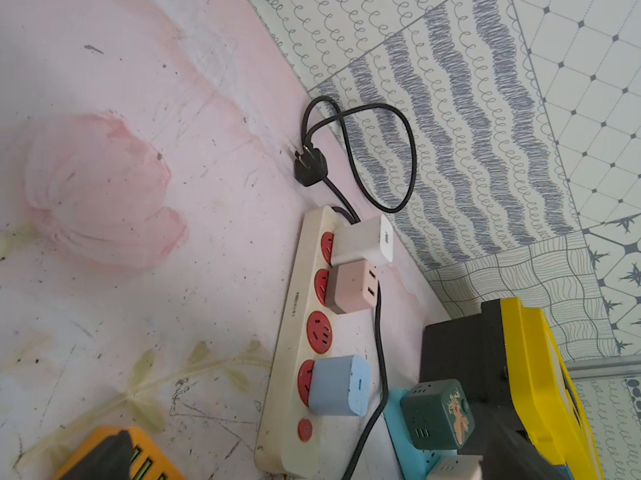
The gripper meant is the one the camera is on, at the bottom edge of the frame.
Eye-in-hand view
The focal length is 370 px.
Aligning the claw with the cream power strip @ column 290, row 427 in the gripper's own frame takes 16 mm to the left and 166 mm down.
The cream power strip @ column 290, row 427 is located 218 mm from the end effector's fingertips.
